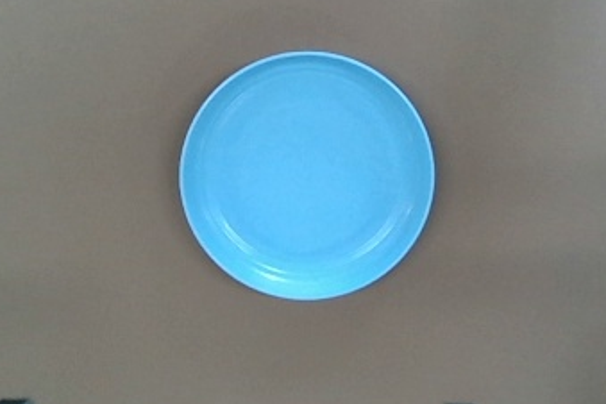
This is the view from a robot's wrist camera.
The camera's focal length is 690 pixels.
Query: How far away does the blue plate sit from the point where this was shot, in inches? Reply in plain English.
Result: Close to 21.8 inches.
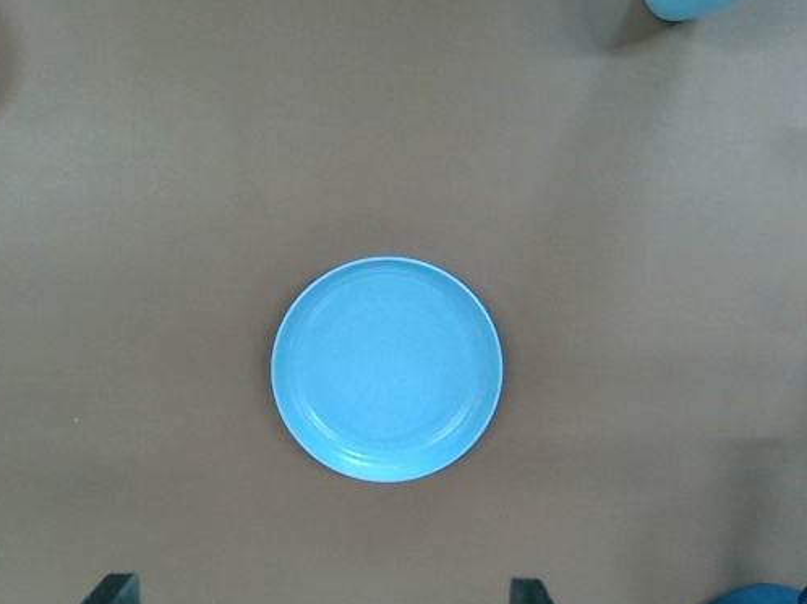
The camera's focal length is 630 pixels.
Query: How far away does the blue plate sit from the point where this was shot, in inches? Reply in plain English.
Result: Close to 21.8 inches.
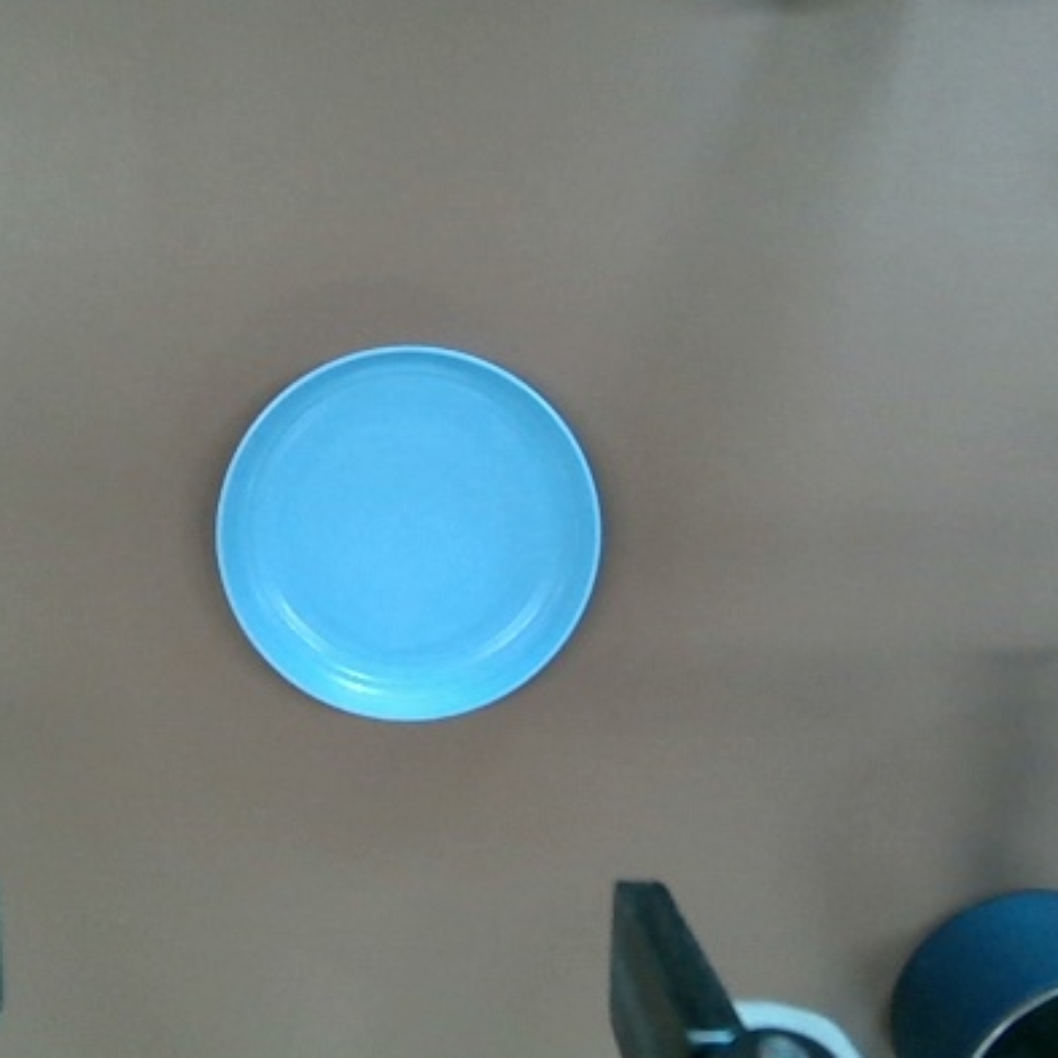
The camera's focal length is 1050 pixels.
Query: How far away does the blue plate sit from the point where this was shot, in inches? Reply in plain English.
Result: Close to 21.8 inches.
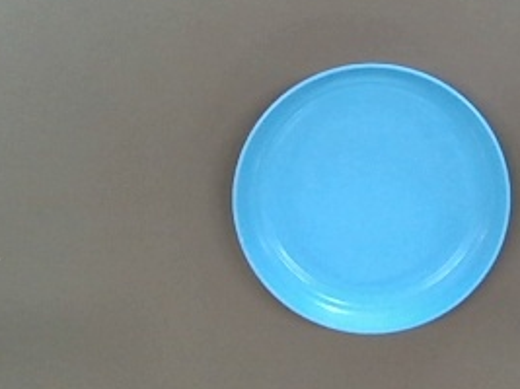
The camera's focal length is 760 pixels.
Query: How far away does the blue plate sit from the point where this was shot, in inches? Reply in plain English.
Result: Close to 21.8 inches.
